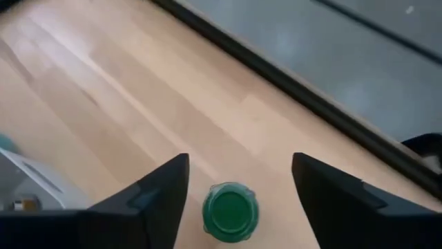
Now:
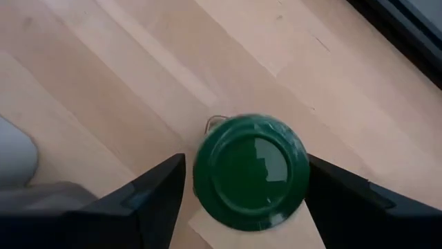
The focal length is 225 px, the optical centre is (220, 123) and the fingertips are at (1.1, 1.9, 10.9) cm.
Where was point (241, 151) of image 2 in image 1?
[224, 200]
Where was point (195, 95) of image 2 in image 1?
[204, 171]
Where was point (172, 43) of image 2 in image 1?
[189, 139]
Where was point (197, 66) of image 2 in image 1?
[205, 152]
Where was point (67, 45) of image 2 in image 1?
[125, 144]
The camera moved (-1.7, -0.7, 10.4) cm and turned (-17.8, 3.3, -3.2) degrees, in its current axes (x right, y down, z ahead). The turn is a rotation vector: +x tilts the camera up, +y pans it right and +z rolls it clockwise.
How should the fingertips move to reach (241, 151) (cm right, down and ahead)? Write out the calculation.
Same point in image 1: (224, 200)
Lens distortion: small
With the camera's turn undone = (224, 200) rotated by (17.8, -3.3, 3.2) degrees = (209, 127)
Shift in x = 209 − 241 = -32 px
Pixels from centre = 209 − 220 = -11 px
Depth = (focal length × move right − pixels from centre × move ahead) / shift = (225 × (-1.7) − (-11) × 10.4) / (-32) = (-382.5 − (-114.4)) / (-32) = -268.1 / (-32) = 8.4 cm
Right of the camera = (x − centre x) × depth / focal length = (241 − 220) × 8.4 / 225 = 0.8 cm
Down from the camera = (y − centre y) × depth / focal length = (151 − 123) × 8.4 / 225 = 1.0 cm
Offset = (right, down, depth) − fingertips = (0.8, 1.0, 8.4) − (1.1, 1.9, 10.9) = (-0.3, -0.9, -2.5) cm
Between the fingers? maybe
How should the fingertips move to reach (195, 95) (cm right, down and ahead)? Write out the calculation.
Same point in image 1: (204, 171)
Lens distortion: small
With the camera's turn undone = (204, 171) rotated by (17.8, -3.3, 3.2) degrees = (191, 99)
Shift in x = 191 − 195 = -4 px, too small to triangulate
Estimated depth ≈ 19.5 cm
Right of the camera = (x − centre x) × depth / focal length = (195 − 220) × 19.5 / 225 = -2.2 cm
Down from the camera = (y − centre y) × depth / focal length = (95 − 123) × 19.5 / 225 = -2.4 cm
Offset = (right, down, depth) − fingertips = (-2.2, -2.4, 19.5) − (1.1, 1.9, 10.9) = (-3.3, -4.3, 8.6) cm
Between the fingers? no
